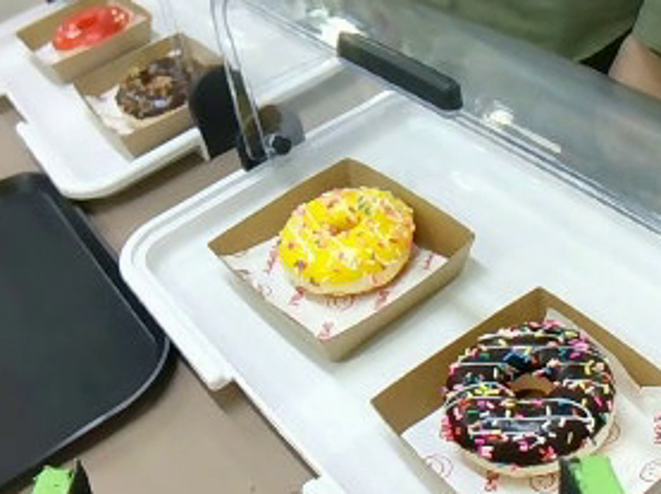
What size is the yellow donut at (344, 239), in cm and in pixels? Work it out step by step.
Actual span ≈ 9.0 cm
Edges: (280, 242), (411, 242)
Span in the image = 411 − 280 = 131 px
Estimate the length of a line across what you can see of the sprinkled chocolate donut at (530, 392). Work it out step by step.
Actual span ≈ 9.0 cm
Edges: (448, 437), (602, 361)
Span in the image = √((602 − 448)² + (437 − 361)²) = 172 px
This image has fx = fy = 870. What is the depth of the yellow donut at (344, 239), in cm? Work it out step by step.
Depth = focal length × actual span ÷ span in the image = 870 × 9.0 ÷ 131 = 59.8 cm
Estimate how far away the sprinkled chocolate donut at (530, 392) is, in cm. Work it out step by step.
Depth = focal length × actual span ÷ span in the image = 870 × 9.0 ÷ 172 = 45.5 cm
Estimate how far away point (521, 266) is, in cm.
57.0
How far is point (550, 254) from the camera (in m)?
0.573
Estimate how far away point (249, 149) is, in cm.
65.8
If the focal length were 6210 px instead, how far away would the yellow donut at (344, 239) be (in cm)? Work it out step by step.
Depth = focal length × actual span ÷ span in the image = 6210 × 9.0 ÷ 131 = 426.6 cm
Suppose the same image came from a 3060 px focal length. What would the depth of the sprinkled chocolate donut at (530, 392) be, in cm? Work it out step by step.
Depth = focal length × actual span ÷ span in the image = 3060 × 9.0 ÷ 172 = 160.1 cm
